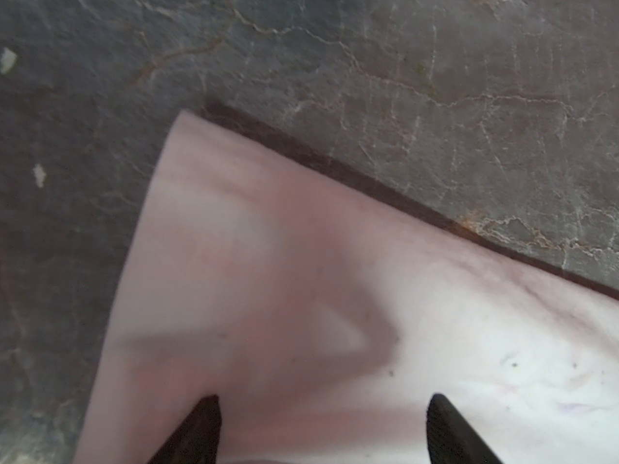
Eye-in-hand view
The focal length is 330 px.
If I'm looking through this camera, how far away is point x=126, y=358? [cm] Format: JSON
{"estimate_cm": 9.5}
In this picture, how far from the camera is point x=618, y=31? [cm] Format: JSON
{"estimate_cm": 17.2}
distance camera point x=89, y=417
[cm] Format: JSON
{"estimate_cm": 9.2}
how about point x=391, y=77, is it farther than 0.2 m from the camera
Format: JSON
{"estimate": false}
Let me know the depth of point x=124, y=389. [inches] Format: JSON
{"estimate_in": 3.7}
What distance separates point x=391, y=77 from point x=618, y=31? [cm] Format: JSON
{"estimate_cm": 15.3}
